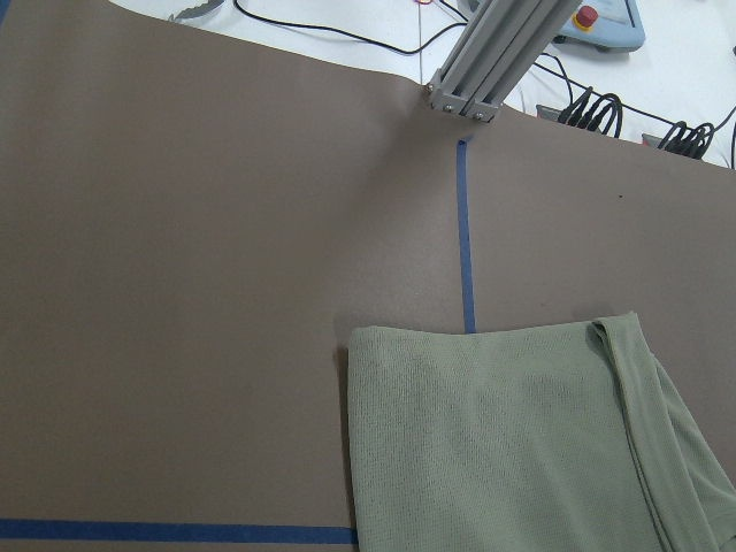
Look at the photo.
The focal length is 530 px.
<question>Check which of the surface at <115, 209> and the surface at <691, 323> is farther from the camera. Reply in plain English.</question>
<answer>The surface at <691, 323>, it's more distant.</answer>
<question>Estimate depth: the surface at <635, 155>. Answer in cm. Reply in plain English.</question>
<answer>Roughly 59.3 cm from the viewpoint.</answer>
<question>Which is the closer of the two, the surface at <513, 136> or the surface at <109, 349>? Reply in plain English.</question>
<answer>The surface at <109, 349> is nearer.</answer>
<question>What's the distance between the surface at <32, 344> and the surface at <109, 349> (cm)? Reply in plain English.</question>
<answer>About 4.5 cm, straight-line.</answer>
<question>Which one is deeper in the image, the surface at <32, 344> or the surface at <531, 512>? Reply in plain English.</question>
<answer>The surface at <531, 512> is farther.</answer>
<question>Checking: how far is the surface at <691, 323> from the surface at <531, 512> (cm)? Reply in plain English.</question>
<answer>roughly 27.0 cm</answer>
